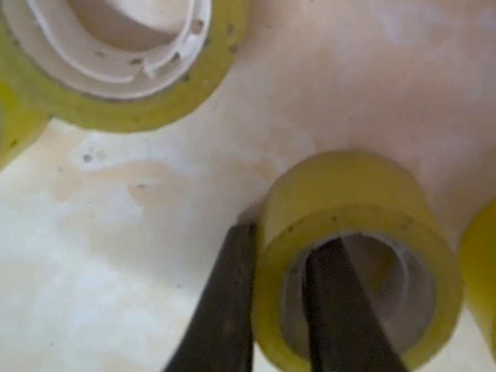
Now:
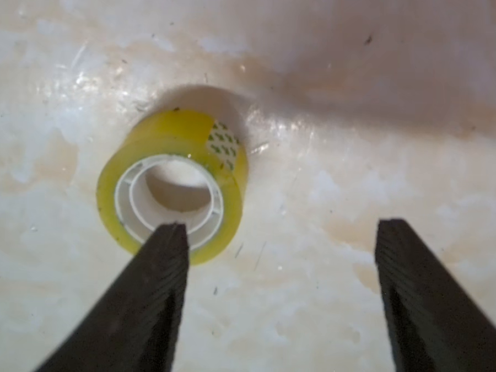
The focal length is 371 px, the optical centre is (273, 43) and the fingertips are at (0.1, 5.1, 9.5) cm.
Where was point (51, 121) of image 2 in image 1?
[415, 147]
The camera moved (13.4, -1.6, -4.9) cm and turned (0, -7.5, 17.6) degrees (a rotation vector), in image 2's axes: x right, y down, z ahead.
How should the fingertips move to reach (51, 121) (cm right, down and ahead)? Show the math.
Match in image 1: (415, 147)
Lens distortion: small
Corrected for the turn = (415, 147) rotated by (0, 7.5, -17.6) degrees = (501, 95)
Disparity in x = 501 - 51 = 450 px
Pixels from centre = 501 - 273 = 228 px
Depth = (focal length * move right - pixels from centre * move ahead) / disparity = (371 * 13.4 - 228 * (-4.9)) / 450 = (4971.4 - (-1117.2)) / 450 = 6088.6 / 450 = 13.5 cm
Right of the camera = (x - centre x) * depth / focal length = (51 - 273) * 13.5 / 371 = -8.1 cm
Down from the camera = (y - centre y) * depth / focal length = (121 - 43) * 13.5 / 371 = 2.8 cm
From the fingertips = (right, down, depth) - fingertips = (-8.1, 2.8, 13.5) - (0.1, 5.1, 9.5) = (-8.2, -2.3, 4.0) cm
Between the fingers? no
